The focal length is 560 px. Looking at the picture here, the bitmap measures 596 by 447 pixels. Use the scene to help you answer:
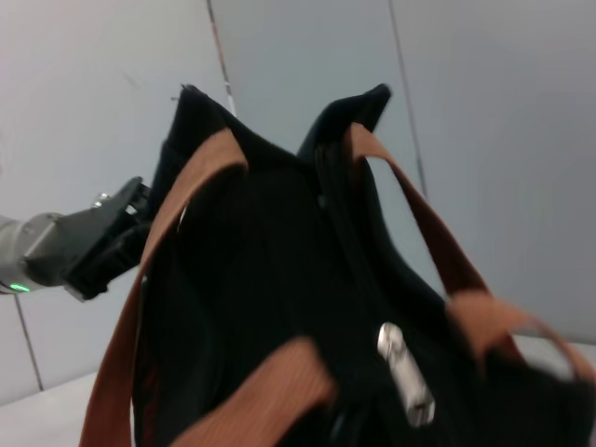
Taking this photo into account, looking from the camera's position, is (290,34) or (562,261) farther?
(290,34)

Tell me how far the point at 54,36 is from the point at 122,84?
0.369 ft

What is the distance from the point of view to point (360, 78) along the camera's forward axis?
78.8 cm

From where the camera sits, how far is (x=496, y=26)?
607mm

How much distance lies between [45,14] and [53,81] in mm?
95

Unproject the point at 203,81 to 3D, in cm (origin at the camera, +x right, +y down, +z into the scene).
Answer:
(-17.2, -24.4, 96.4)

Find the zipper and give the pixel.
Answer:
[405, 373]

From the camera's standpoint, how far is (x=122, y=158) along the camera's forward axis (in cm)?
88.7

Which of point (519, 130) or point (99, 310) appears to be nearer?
point (519, 130)

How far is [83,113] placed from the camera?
2.793 feet

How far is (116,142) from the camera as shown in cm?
88.1

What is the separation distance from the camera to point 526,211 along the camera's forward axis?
640 mm

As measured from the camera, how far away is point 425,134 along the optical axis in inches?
28.79

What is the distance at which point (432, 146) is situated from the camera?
2.381 feet

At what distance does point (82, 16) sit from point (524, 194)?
673mm

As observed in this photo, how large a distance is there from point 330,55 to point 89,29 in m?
0.36

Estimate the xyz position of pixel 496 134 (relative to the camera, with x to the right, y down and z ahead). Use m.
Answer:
(0.218, -0.103, 0.644)
